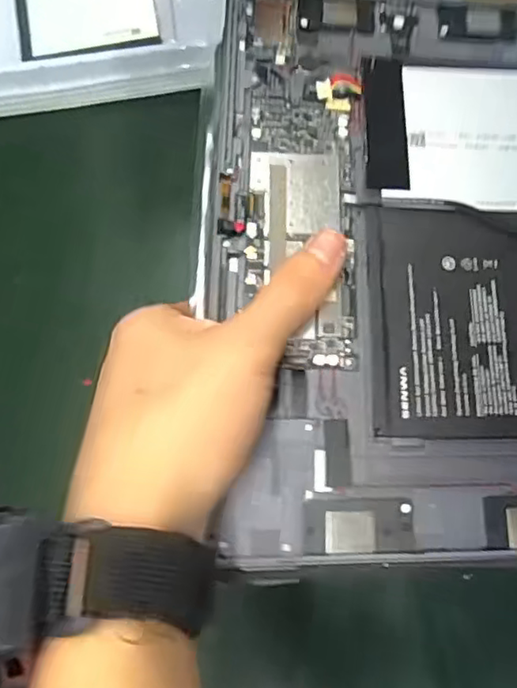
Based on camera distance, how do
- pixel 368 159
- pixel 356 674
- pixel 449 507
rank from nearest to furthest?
pixel 449 507 < pixel 368 159 < pixel 356 674

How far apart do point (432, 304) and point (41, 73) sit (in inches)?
12.11

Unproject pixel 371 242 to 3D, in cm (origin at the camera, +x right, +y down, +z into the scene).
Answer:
(5.0, -4.5, 25.1)

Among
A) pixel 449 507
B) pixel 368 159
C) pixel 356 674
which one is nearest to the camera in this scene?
pixel 449 507

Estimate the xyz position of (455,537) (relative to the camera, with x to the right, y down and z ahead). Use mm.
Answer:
(74, 71, 224)

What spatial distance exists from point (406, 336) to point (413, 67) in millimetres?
132

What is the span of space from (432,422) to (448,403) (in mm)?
10

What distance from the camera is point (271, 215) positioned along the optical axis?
254mm

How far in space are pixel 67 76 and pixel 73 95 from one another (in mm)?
16

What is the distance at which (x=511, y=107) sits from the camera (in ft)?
0.854

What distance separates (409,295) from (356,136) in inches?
3.10

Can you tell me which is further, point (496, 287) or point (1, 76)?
point (1, 76)

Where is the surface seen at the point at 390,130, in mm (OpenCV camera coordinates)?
(60, -96, 256)

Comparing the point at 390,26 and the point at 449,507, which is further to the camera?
the point at 390,26

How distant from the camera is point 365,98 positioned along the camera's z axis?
263 mm

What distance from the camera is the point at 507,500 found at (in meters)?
0.225

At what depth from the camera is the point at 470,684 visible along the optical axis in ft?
1.167

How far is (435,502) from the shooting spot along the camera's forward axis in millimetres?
227

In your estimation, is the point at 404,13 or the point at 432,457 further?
the point at 404,13

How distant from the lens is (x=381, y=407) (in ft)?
0.769

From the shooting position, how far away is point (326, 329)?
0.243 metres

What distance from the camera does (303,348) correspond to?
0.795ft

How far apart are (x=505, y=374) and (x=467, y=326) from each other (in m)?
0.024
